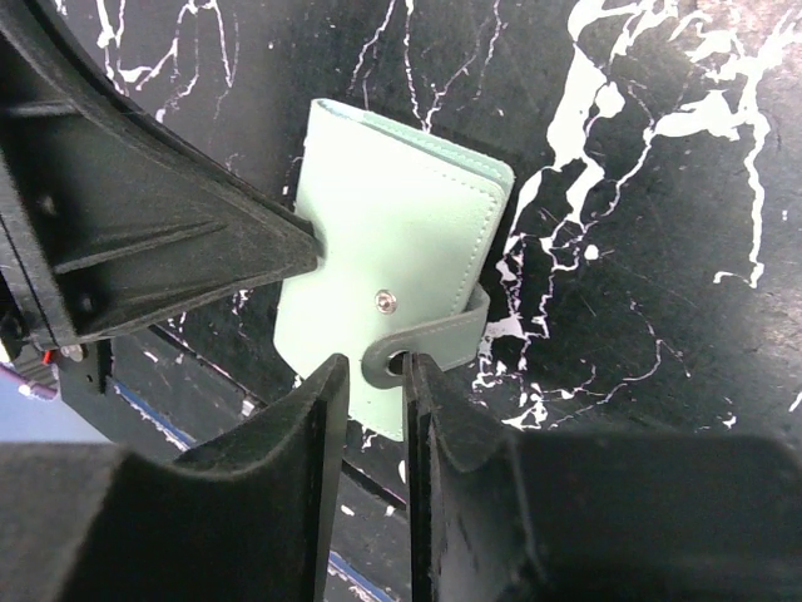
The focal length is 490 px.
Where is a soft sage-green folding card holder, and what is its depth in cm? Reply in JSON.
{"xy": [402, 203], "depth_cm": 15.5}
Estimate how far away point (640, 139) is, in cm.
13.4
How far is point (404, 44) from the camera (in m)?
0.156
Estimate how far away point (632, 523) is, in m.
0.030
